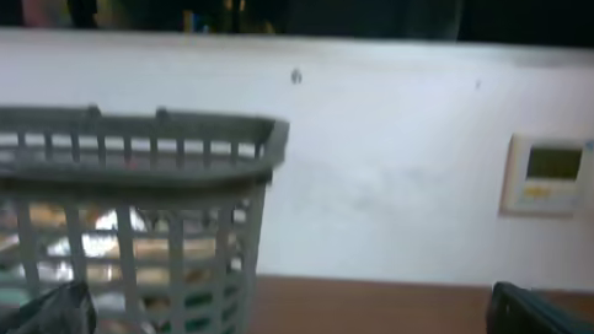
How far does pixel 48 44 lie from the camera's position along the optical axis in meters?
0.61

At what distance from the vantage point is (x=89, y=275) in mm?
293

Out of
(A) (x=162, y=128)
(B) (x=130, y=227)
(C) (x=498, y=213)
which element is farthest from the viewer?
(C) (x=498, y=213)

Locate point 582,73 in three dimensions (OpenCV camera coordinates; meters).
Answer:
(0.422, -0.139, 0.586)

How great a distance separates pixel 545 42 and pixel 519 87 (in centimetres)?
8.2

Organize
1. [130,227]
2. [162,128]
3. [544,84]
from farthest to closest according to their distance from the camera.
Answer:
[544,84], [162,128], [130,227]

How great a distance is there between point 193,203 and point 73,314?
0.18m

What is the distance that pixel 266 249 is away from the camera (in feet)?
2.21

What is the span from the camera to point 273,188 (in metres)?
0.64

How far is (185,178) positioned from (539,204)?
0.59m

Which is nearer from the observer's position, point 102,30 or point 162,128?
point 162,128

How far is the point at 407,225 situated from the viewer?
654mm

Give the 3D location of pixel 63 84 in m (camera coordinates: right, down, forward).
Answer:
(-0.369, -0.131, 0.618)

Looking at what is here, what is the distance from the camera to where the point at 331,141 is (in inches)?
24.42

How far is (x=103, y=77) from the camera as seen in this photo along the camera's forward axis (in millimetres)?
613

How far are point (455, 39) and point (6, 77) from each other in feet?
2.32

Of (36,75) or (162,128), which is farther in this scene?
(36,75)

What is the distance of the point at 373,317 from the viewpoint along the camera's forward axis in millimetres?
578

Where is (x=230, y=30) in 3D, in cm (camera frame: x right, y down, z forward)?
(-10.3, -21.2, 60.9)

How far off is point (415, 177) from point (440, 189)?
1.83 inches

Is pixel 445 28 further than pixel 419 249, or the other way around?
pixel 419 249

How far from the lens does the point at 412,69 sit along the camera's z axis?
0.59 meters

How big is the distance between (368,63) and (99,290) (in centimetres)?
46.2
